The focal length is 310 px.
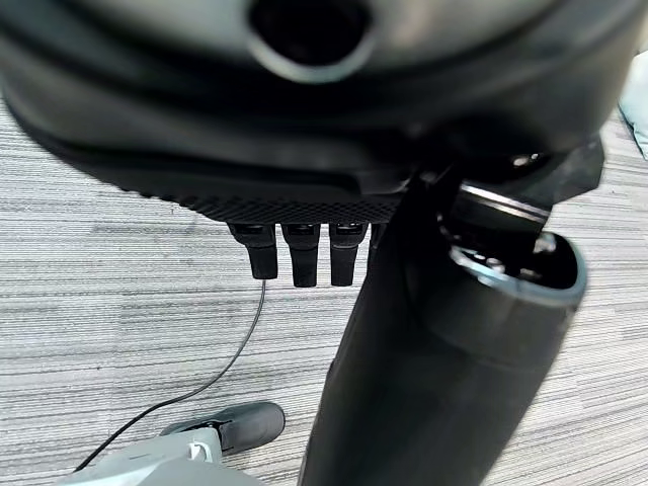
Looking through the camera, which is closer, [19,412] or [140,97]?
[140,97]

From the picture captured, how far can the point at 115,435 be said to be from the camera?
0.506 meters

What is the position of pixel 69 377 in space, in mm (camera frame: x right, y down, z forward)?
(-451, 205, 511)

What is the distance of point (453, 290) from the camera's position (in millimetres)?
65

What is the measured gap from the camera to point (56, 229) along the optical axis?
0.551 meters

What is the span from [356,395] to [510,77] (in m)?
0.077

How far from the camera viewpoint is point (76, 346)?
52.2cm

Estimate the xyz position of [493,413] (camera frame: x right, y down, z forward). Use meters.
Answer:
(0.035, 0.036, 0.069)

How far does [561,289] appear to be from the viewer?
60 mm

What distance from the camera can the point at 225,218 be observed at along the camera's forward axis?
0.092 metres

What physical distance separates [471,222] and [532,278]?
16mm

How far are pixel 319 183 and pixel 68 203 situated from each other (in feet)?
2.316

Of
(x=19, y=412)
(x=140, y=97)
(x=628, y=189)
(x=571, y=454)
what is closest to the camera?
(x=140, y=97)

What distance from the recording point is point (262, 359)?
1.907 feet

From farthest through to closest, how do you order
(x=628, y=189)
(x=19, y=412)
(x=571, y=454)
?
(x=628, y=189), (x=571, y=454), (x=19, y=412)

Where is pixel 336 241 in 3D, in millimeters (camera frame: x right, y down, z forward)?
(-1, -6, 142)

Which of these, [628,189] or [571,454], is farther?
[628,189]

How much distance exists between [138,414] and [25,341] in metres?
0.223

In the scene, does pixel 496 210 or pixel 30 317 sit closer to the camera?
pixel 496 210

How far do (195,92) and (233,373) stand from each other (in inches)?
23.41

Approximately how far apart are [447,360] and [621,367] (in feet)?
3.556

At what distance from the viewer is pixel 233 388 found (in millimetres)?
559

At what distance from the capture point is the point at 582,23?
0.043 m
